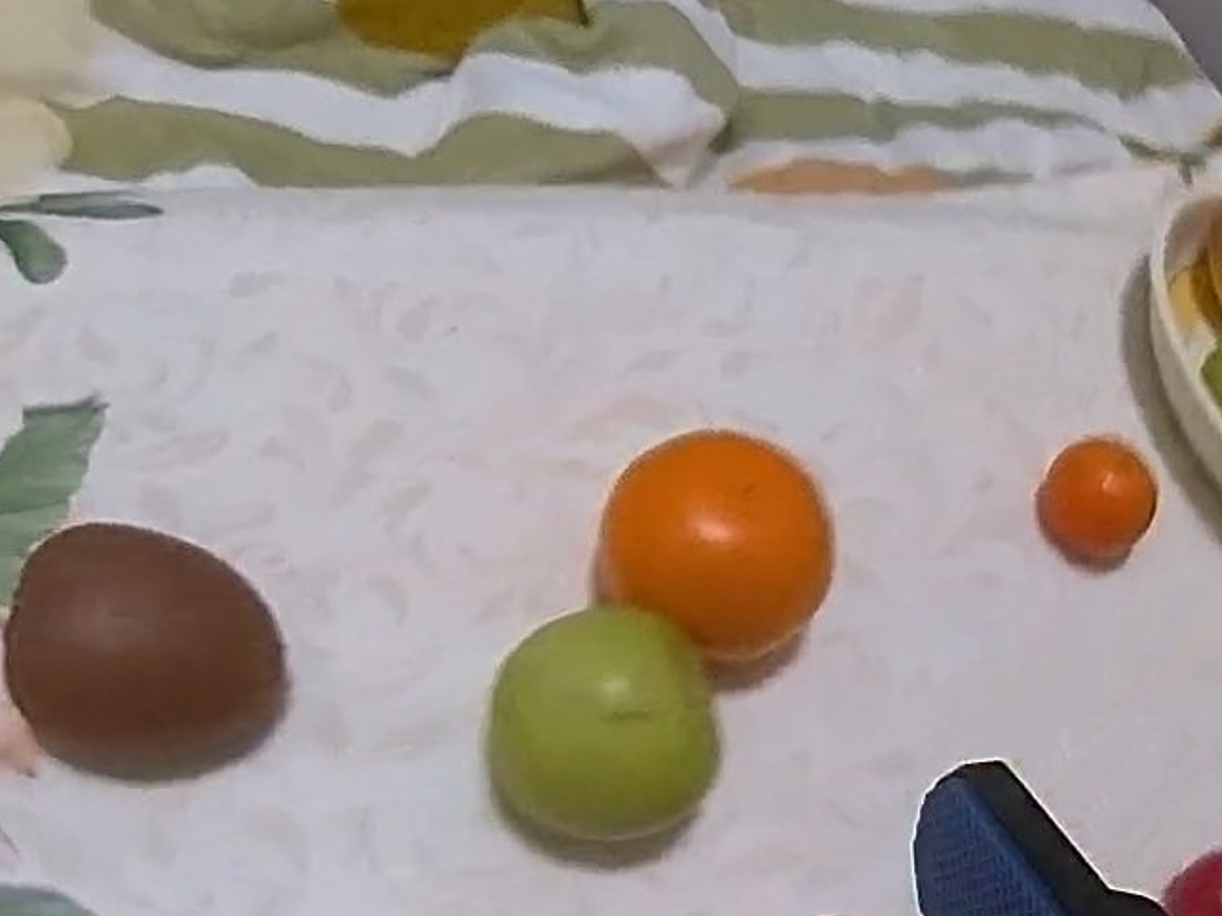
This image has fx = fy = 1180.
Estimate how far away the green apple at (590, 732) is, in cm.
25.2
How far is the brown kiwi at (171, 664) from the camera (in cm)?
26.5
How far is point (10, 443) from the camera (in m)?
0.309
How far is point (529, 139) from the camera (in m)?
0.600
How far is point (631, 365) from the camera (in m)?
0.349
